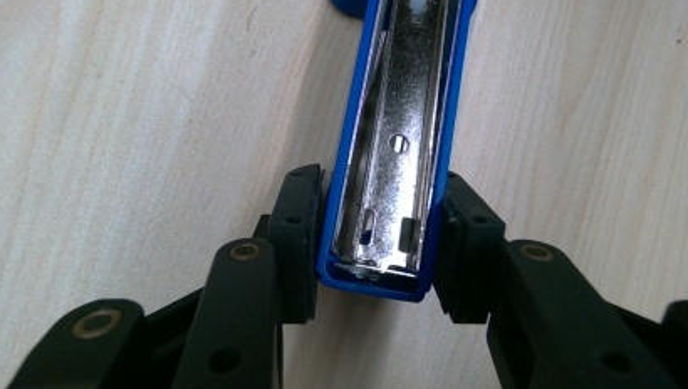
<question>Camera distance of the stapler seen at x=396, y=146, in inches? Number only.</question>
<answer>3.4</answer>
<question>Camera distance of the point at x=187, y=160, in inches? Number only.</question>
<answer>4.3</answer>
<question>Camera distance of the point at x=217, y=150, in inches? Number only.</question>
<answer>4.3</answer>
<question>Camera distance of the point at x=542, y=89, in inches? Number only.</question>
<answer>5.0</answer>
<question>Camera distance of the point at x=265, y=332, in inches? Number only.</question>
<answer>2.1</answer>
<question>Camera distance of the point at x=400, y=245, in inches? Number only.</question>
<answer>3.3</answer>
